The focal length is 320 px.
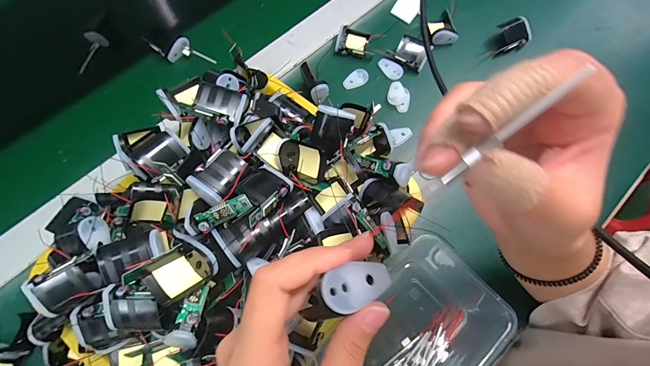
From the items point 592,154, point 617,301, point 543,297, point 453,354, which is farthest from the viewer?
point 453,354

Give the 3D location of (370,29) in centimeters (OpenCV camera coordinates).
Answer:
(6.2, -21.0, 44.3)

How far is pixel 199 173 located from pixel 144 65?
266 millimetres

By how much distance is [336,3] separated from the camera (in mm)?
469

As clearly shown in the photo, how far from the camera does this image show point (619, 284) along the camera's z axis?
0.749 ft

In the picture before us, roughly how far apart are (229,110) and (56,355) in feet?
0.925

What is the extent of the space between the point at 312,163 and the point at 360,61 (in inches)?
8.49

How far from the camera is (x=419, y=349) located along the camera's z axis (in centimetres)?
31.1

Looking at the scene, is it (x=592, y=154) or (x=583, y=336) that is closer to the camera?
(x=592, y=154)

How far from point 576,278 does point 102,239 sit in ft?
1.229

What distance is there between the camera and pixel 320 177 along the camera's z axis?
275 millimetres

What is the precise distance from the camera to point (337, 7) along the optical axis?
467 millimetres

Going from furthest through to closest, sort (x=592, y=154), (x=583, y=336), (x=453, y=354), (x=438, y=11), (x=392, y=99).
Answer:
(x=438, y=11) → (x=392, y=99) → (x=453, y=354) → (x=583, y=336) → (x=592, y=154)

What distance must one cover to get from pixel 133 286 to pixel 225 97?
16.8cm

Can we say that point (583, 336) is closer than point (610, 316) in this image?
No

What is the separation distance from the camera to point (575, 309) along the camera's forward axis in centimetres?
25.1

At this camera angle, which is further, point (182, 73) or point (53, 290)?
point (182, 73)

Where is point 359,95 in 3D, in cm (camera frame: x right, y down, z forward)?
(4.6, -11.6, 43.0)

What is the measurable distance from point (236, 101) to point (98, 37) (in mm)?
281

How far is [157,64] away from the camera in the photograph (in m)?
0.429

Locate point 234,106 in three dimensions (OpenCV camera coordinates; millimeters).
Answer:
(-81, -69, 291)

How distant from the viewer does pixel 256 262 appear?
26.1 cm

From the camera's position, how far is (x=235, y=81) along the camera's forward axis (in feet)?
1.048
